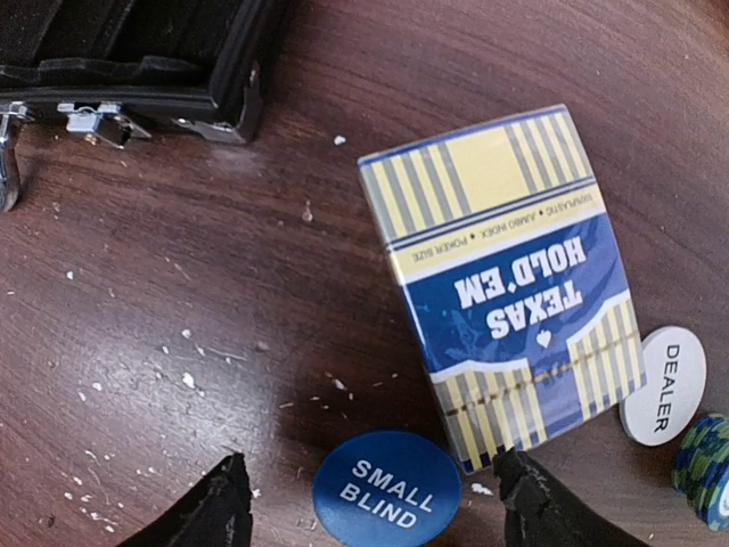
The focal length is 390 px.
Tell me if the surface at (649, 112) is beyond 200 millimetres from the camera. no
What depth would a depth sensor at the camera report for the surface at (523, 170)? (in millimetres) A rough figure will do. I'd estimate 97 millimetres.
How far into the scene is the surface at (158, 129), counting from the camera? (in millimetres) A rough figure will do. 109 millimetres or so.
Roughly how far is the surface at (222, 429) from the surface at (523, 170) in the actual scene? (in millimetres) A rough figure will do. Straight line: 120 millimetres.
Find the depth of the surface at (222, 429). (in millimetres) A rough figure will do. Its depth is about 113 millimetres.
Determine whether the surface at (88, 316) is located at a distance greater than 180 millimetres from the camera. no
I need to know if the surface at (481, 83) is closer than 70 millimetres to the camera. no
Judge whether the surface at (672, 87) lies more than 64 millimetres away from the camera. yes
